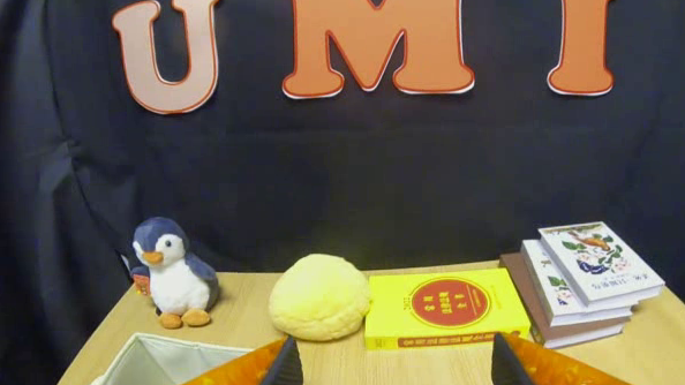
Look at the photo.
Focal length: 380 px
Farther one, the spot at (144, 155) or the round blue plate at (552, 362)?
No round blue plate in view
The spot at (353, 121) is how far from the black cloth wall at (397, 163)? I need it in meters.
0.127
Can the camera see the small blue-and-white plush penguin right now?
Yes
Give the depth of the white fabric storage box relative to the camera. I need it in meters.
0.399
